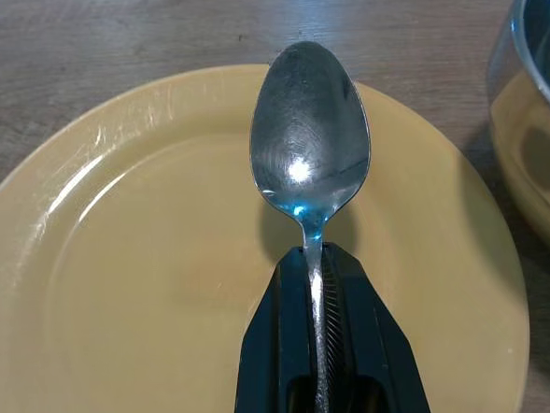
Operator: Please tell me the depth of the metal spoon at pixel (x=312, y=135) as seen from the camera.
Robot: 122 mm
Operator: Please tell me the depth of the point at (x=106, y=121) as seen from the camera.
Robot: 173 mm
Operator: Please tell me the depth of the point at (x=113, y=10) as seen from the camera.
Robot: 260 mm
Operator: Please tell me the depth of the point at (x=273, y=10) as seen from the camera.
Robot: 248 mm
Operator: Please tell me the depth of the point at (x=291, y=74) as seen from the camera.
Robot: 118 mm
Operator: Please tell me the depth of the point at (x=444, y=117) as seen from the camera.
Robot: 187 mm
